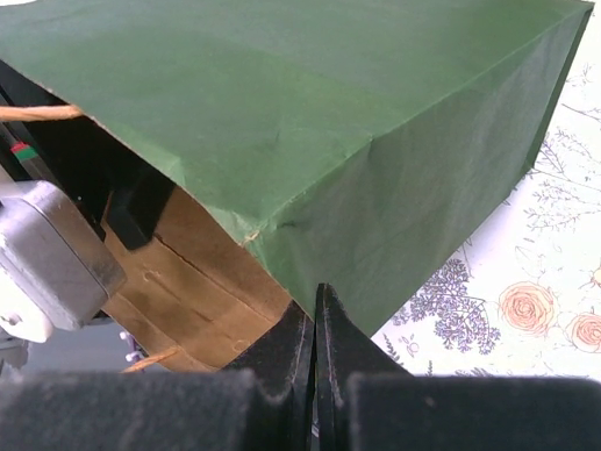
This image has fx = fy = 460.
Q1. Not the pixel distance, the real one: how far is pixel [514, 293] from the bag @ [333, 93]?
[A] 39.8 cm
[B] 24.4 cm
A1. [B] 24.4 cm

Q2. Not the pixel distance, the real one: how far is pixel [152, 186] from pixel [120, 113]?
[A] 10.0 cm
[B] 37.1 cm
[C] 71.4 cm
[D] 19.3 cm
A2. [A] 10.0 cm

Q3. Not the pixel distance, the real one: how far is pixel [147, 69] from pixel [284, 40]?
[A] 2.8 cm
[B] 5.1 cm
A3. [B] 5.1 cm

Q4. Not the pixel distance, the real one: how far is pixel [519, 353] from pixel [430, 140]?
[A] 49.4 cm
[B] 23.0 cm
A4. [B] 23.0 cm

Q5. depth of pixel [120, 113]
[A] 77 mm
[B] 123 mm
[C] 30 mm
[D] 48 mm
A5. [B] 123 mm

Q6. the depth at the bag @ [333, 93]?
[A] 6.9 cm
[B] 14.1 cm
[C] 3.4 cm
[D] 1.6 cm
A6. [B] 14.1 cm

